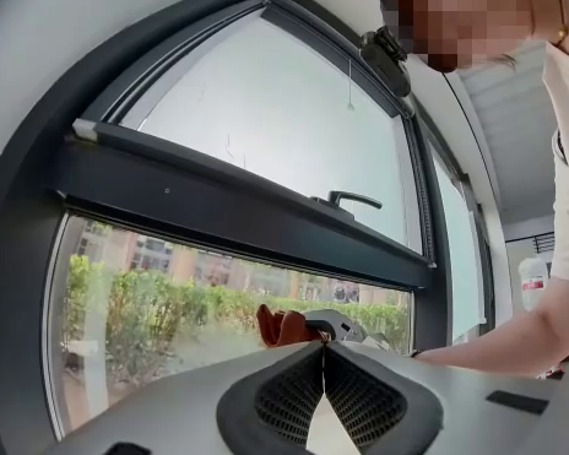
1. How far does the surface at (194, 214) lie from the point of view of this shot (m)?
0.220 m or so.
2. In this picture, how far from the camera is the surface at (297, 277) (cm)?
Approximately 36.6 cm.
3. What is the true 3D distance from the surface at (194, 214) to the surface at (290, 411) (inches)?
I'd say 8.5 in.
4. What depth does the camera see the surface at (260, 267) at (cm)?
The surface at (260, 267) sits about 34.1 cm away.
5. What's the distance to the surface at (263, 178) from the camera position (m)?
That's 0.256 m.
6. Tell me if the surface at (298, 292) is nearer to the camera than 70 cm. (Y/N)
Y.
